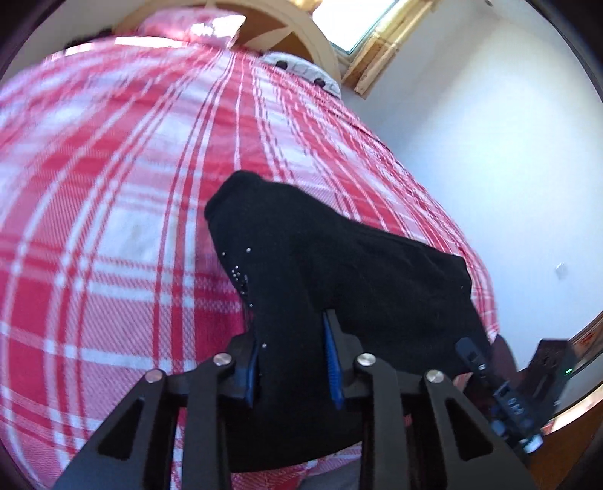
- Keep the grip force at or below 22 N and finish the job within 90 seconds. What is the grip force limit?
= The grip force limit is 22 N.
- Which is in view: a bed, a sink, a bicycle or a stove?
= Bed
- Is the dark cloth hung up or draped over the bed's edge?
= Draped over the bed's edge
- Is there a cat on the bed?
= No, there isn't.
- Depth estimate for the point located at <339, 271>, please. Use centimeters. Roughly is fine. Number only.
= 14
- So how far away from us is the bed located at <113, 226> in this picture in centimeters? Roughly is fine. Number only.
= 12
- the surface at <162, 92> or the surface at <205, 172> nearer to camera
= surface at <205, 172>
